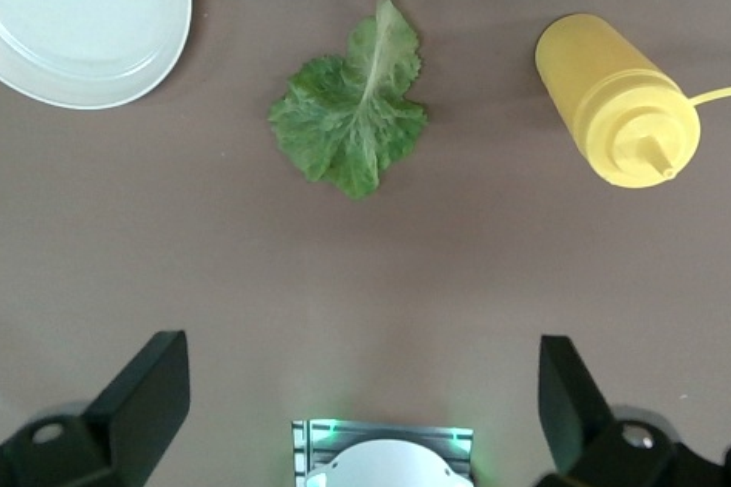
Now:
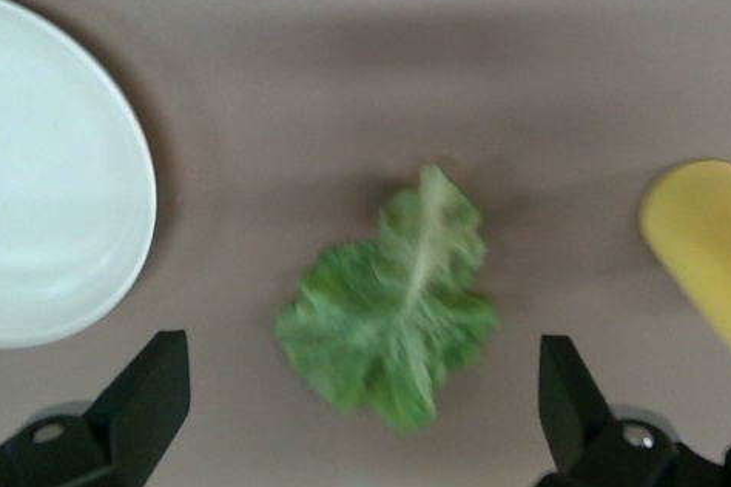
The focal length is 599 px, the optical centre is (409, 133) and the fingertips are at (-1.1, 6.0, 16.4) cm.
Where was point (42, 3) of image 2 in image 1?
out of view
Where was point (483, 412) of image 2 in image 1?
[415, 194]
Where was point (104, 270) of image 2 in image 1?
[149, 64]
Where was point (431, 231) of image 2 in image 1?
[381, 45]
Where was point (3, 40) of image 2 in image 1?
out of view
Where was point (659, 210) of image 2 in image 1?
[544, 44]
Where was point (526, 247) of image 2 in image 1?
[451, 69]
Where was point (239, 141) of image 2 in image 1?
out of view
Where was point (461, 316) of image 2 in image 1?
[402, 114]
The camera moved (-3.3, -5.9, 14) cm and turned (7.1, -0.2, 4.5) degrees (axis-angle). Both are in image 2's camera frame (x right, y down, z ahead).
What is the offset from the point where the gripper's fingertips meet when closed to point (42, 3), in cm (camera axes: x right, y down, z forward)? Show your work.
Same point in image 1: out of view, so can't triangulate
Estimated depth ≈ 30.1 cm
Right of the camera ≈ -18.7 cm
Down from the camera ≈ -6.6 cm
From the fingertips = (right, down, depth) − fingertips = (-18.7, -6.6, 30.1) − (-1.1, 6.0, 16.4) = (-17.6, -12.6, 13.7) cm
If I closed now, would that point be between the fingertips? no
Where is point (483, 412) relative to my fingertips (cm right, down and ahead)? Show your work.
Same point in image 1: (415, 194)
Lens distortion: small
Corrected for the turn = (415, 194) rotated by (-7.1, 0.2, -4.5) degrees = (425, 270)
Disparity in y = 270 − 412 = -142 px
Pixels from centre = 270 − 133 = 137 px
Depth = (focal length × move down − pixels from centre × move ahead) ÷ disparity = (599 × (-5.9) − 137 × 14) ÷ (-142) = (-3534.1 − 1918) ÷ (-142) = -5452.1 ÷ (-142) = 38.4 cm
Right of the camera = (x − centre x) × depth ÷ focal length = (483 − 409) × 38.4 ÷ 599 = 4.7 cm
Down from the camera = (y − centre y) × depth ÷ focal length = (412 − 133) × 38.4 ÷ 599 = 17.9 cm
From the fingertips = (right, down, depth) − fingertips = (4.7, 17.9, 38.4) − (-1.1, 6.0, 16.4) = (5.8, 11.9, 22.0) cm
If I closed now, would that point be between the fingertips? no
